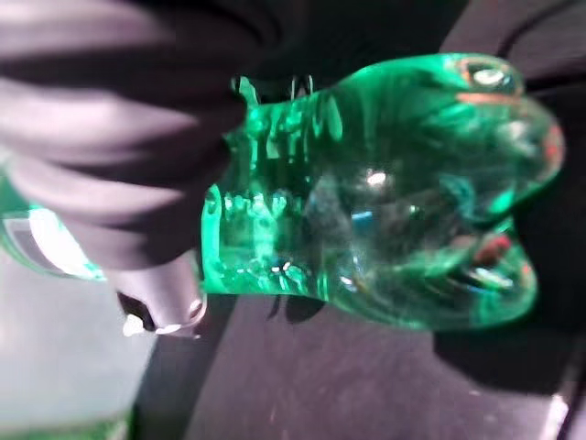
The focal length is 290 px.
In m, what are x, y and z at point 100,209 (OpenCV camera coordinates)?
(-0.037, -0.005, 0.060)

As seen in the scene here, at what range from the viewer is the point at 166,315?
0.102 metres

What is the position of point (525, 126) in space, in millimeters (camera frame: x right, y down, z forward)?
(63, -27, 73)

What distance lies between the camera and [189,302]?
0.103m

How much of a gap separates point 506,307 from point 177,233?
92 millimetres

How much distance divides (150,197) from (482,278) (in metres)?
0.087

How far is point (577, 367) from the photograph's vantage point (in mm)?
93

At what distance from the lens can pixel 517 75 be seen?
0.255 ft

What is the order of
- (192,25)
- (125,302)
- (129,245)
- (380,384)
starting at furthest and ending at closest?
(380,384), (125,302), (129,245), (192,25)

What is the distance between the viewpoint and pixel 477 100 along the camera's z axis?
0.077m

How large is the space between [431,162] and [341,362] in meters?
0.113

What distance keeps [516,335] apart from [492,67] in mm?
92

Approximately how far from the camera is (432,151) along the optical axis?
0.264 feet

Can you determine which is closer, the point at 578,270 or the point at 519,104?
the point at 519,104

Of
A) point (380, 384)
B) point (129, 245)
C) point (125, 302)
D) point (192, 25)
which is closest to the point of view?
point (192, 25)

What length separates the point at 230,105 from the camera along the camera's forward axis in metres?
0.061

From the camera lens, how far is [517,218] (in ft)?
0.355

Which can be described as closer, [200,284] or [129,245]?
[129,245]

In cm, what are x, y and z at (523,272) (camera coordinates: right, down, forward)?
(6.6, 1.0, 7.9)

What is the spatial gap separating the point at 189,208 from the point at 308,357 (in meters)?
0.130

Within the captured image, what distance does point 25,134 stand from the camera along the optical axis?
4.8 cm

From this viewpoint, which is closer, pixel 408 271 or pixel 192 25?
pixel 192 25

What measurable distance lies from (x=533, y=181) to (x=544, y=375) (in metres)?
0.071
